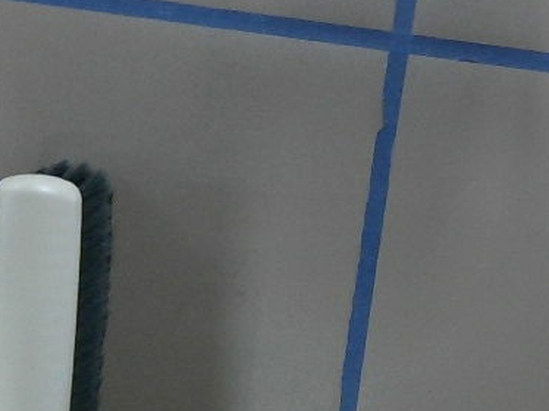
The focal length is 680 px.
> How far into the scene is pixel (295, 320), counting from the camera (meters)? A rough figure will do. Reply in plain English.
About 0.36 m from the camera.
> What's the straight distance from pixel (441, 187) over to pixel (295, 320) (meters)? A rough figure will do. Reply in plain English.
Looks like 0.10 m.
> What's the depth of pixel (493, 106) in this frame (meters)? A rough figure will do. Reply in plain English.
About 0.35 m.
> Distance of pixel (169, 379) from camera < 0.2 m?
No.
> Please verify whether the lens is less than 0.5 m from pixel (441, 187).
Yes.
